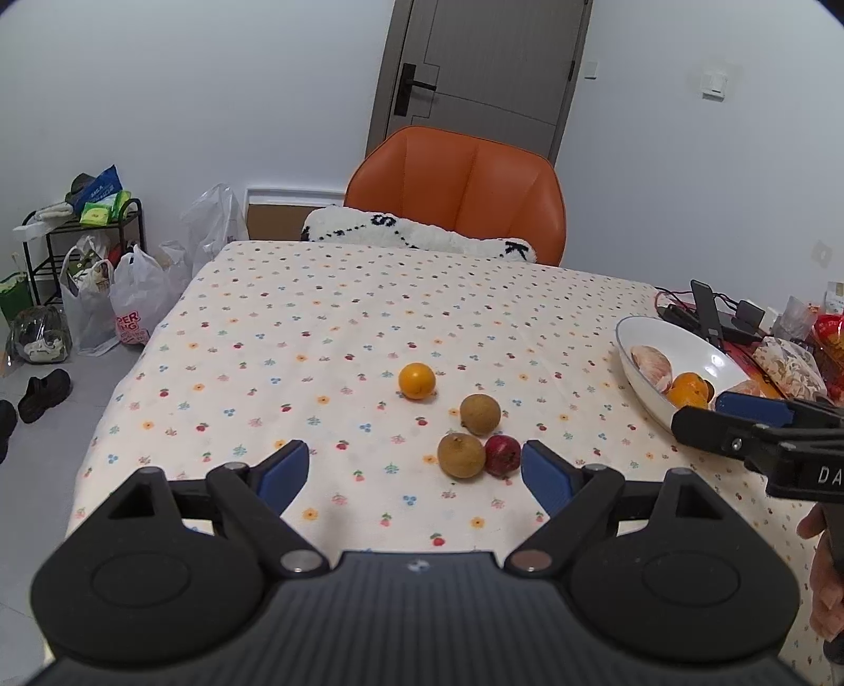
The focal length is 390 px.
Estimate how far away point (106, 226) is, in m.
1.144
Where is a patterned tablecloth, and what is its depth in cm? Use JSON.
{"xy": [327, 327], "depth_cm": 32.3}
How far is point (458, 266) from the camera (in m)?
0.493
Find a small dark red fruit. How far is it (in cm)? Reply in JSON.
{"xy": [502, 455], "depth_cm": 21.8}
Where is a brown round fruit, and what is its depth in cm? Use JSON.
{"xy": [480, 415], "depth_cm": 24.5}
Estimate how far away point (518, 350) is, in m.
0.350
